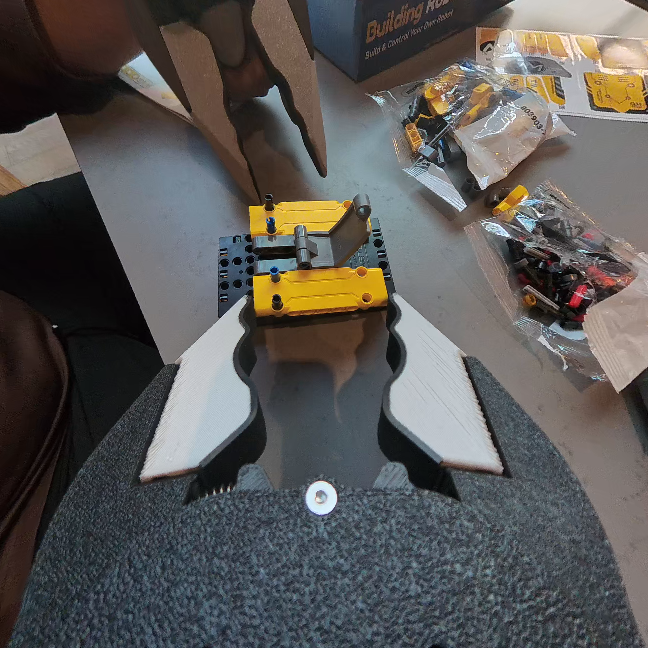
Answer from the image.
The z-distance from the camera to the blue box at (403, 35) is 25.0 cm.
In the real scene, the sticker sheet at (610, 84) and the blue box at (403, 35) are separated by 19.8 cm, point to point.
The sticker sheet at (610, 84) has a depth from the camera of 25.3 cm.
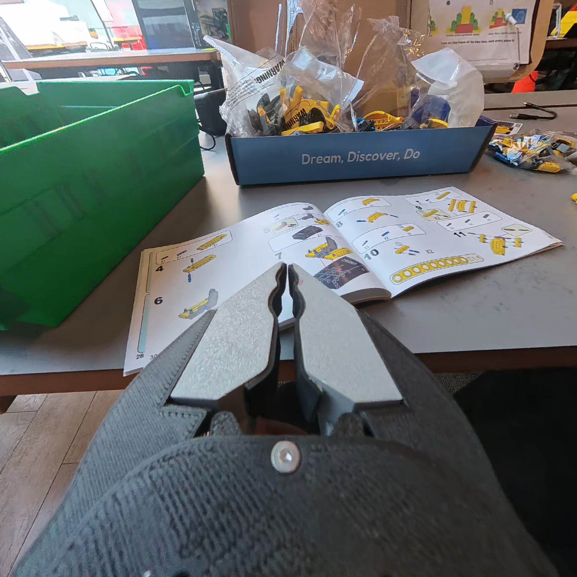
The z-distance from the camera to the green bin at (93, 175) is 17.7 cm.
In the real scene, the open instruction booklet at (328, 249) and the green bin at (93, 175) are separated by 18.1 cm, point to point.
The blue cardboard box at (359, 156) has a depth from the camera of 29.8 cm.
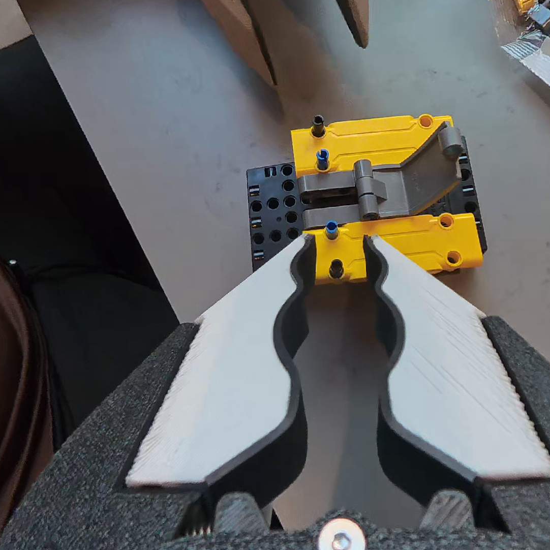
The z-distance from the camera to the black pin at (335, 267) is 16.4 cm.
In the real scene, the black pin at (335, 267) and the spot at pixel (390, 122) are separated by 7.1 cm, point to point.
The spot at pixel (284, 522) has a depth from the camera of 18.3 cm.
